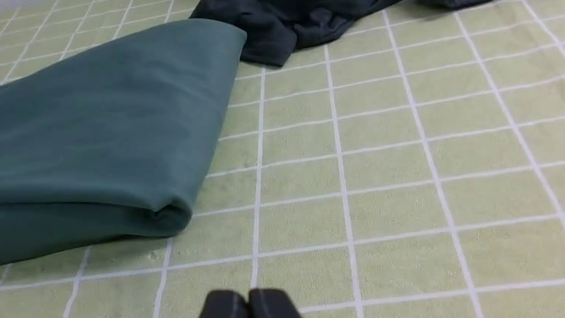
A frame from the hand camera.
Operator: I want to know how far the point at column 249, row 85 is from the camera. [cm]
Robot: 50.8 centimetres, roughly.
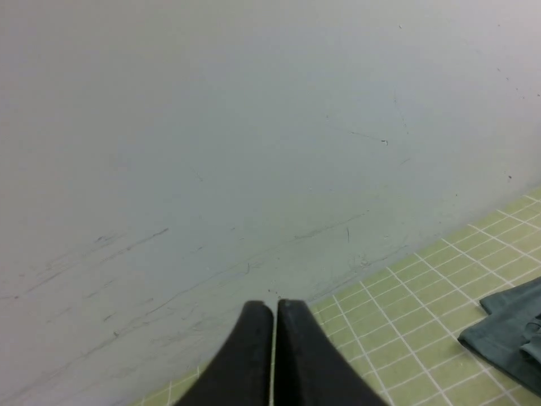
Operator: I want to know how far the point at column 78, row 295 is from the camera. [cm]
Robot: 72.2 centimetres, roughly.
